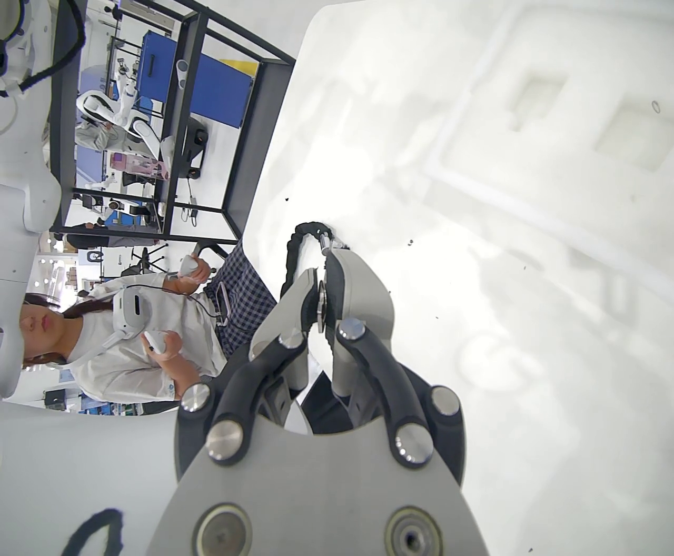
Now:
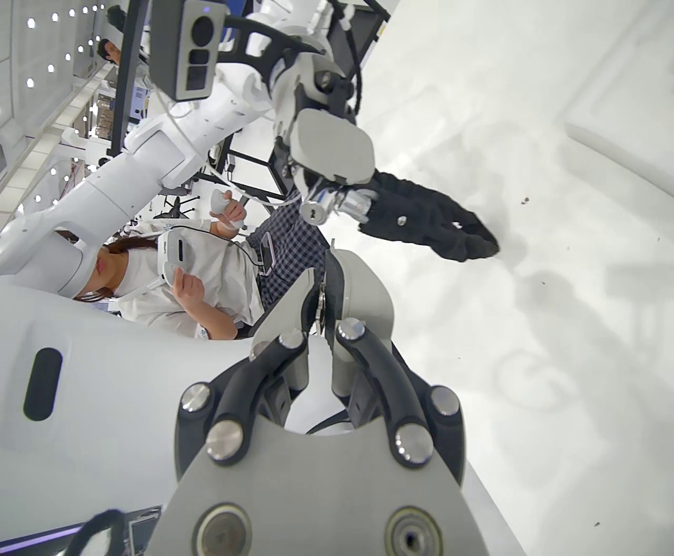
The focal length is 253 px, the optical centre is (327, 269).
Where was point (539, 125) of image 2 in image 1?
[416, 169]
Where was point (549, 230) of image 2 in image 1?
[438, 266]
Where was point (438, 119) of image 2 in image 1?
[339, 168]
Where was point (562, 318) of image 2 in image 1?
[463, 349]
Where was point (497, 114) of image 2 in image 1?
[383, 161]
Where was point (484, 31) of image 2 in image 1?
[364, 84]
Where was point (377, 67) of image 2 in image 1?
[288, 122]
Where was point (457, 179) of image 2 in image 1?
[361, 223]
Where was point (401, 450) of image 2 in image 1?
on the gripper
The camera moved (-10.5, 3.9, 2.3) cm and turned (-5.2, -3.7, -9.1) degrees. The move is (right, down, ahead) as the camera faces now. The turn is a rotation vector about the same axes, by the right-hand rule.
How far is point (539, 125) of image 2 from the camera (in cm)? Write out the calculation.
In image 1: (416, 169)
Lens distortion: too large to triangulate
Depth ≈ 29.4 cm
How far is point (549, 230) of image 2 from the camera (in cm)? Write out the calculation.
In image 1: (438, 266)
Lens distortion: too large to triangulate
Depth ≈ 28.4 cm
